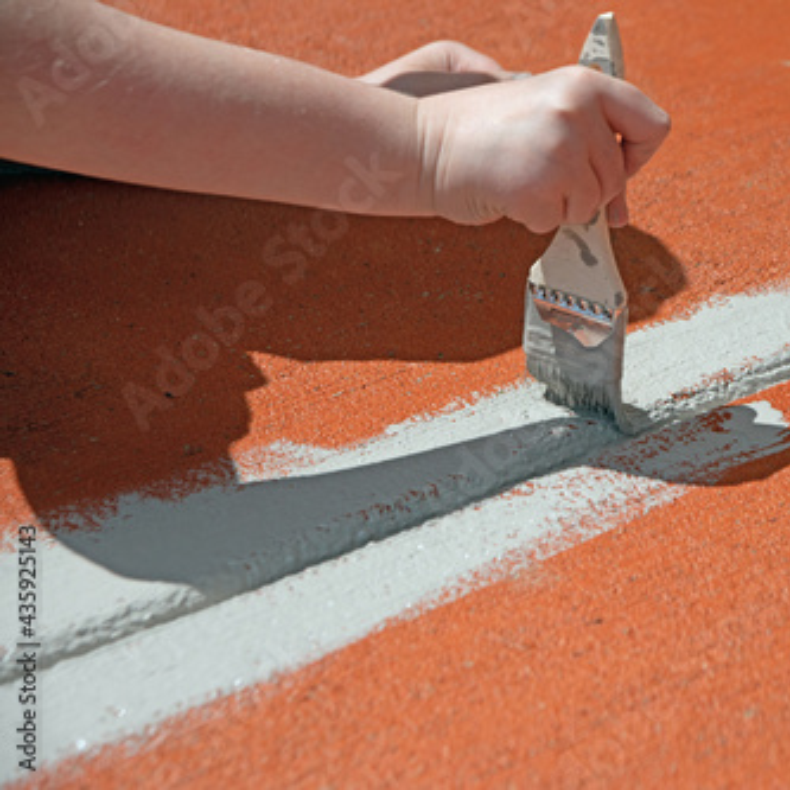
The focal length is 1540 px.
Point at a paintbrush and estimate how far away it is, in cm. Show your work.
Pixel: (582, 290)
Endpoints: (577, 409), (601, 15)
Span in pixels = sqrt((601 - 577)**2 + (409 - 15)**2) = 395 px
Real span ~ 18.5 cm
Distance from the camera = focal length * real span / span in pixels = 1540 * 18.5 / 395 = 72.1 cm
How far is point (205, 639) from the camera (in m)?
0.63
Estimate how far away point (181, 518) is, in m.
0.69
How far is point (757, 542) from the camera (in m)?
0.66
